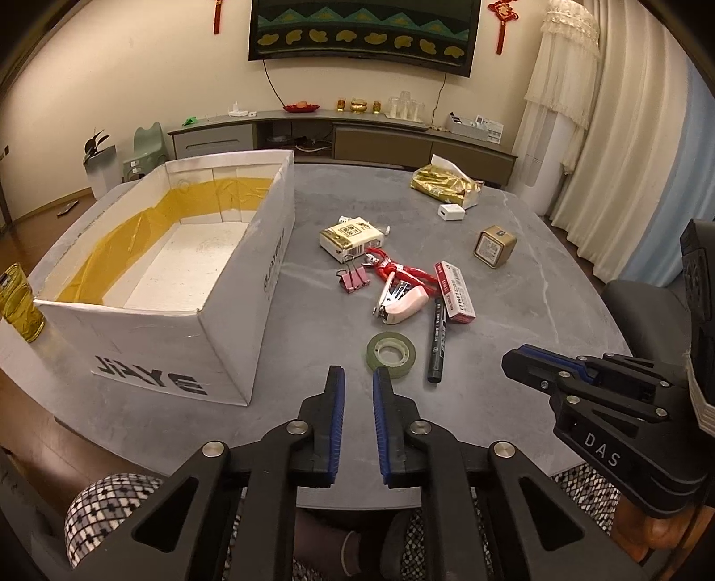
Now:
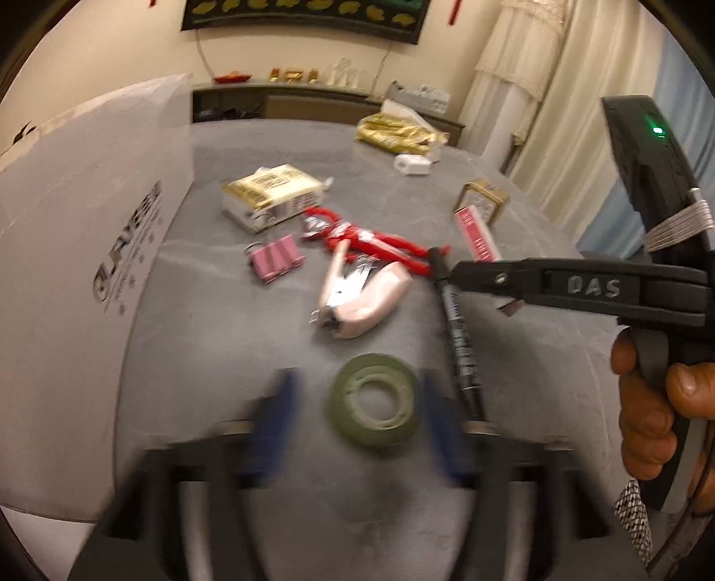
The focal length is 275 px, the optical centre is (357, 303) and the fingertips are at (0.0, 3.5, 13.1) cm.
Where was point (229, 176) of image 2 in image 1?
[320, 220]
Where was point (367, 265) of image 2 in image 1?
[403, 286]
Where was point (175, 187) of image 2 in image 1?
[288, 229]
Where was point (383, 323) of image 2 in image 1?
[410, 317]
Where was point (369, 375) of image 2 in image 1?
[387, 343]
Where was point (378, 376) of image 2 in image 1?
[392, 344]
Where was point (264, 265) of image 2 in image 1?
[347, 283]
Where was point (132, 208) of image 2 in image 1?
[275, 245]
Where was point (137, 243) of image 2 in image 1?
[275, 264]
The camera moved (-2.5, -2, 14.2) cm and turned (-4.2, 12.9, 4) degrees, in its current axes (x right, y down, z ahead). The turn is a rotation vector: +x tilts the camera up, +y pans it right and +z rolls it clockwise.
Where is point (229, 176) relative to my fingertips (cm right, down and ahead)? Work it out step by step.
Match in image 1: (320, 220)
Lens distortion: too large to triangulate
Depth ≈ 25.7 cm
Right of the camera ≈ -14.0 cm
Down from the camera ≈ -13.9 cm
From the fingertips = (right, down, depth) - fingertips = (-14.0, -13.9, 25.7) - (0.0, 3.5, 13.1) = (-14.0, -17.4, 12.6) cm
Is that point where the fingertips would close? no
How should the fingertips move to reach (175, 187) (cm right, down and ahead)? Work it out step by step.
Match in image 1: (288, 229)
Lens distortion: too large to triangulate
Depth ≈ 18.5 cm
Right of the camera ≈ -15.8 cm
Down from the camera ≈ -10.1 cm
From the fingertips = (right, down, depth) - fingertips = (-15.8, -10.1, 18.5) - (0.0, 3.5, 13.1) = (-15.8, -13.6, 5.4) cm
Is that point where the fingertips would close? no
